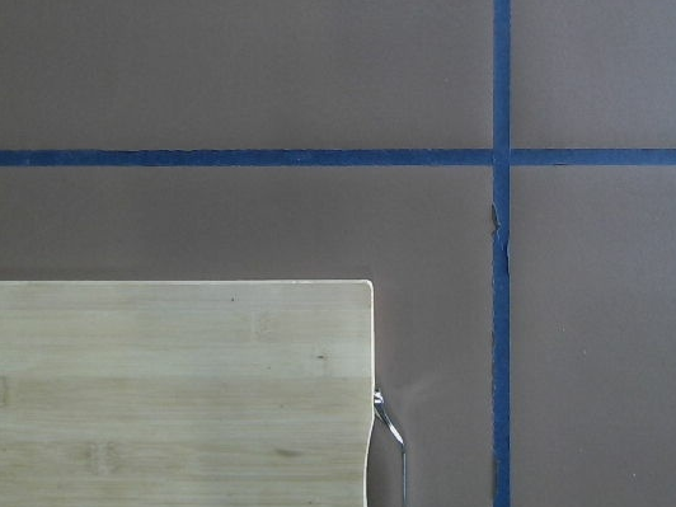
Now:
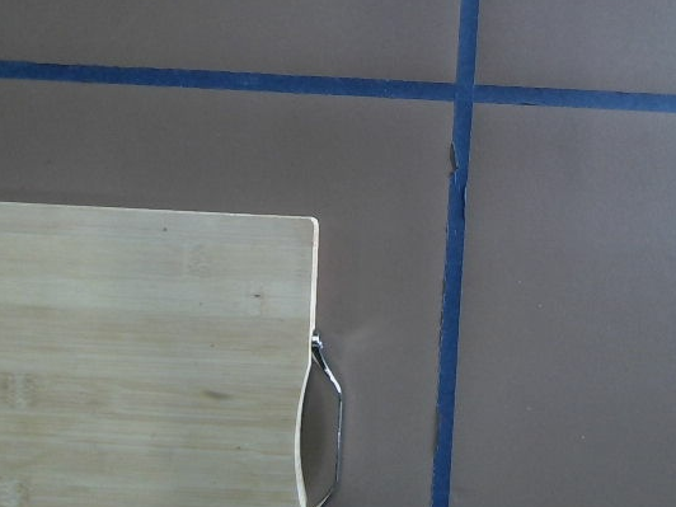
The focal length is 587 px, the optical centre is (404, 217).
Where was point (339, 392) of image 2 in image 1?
[401, 443]
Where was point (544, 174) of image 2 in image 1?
[580, 228]
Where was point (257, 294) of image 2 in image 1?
[321, 355]
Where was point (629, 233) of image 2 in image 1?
[663, 279]
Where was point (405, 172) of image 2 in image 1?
[451, 233]
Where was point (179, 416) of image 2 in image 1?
[253, 475]
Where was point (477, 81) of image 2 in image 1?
[512, 146]
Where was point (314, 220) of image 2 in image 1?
[369, 283]
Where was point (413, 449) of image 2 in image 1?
[473, 494]
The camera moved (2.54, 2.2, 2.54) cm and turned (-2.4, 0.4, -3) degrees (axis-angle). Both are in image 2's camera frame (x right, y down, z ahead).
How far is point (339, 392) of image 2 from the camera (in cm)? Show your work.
Same point in image 1: (401, 443)
Lens distortion: small
Corrected for the turn = (401, 443) rotated by (2.4, -0.4, 3) degrees = (386, 415)
Parallax in x = 386 - 339 = 47 px
Pixels from centre = 386 - 404 = -18 px
Depth = (focal length * move right - pixels from centre * move ahead) / parallax = (587 * 2.54 - (-18) * 2.54) / 47 = (1490.98 - (-45.72)) / 47 = 1536.7 / 47 = 32.7 cm
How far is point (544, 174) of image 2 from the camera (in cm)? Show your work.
Same point in image 1: (580, 228)
Lens distortion: small
Corrected for the turn = (580, 228) rotated by (2.4, -0.4, 3) degrees = (575, 212)
Parallax in y = 212 - 174 = 38 px
Pixels from centre = 212 - 217 = -5 px
Depth = (focal length * move down - pixels from centre * move ahead) / parallax = (587 * 2.2 - (-5) * 2.54) / 38 = (1291.4 - (-12.7)) / 38 = 1304.1 / 38 = 34.3 cm
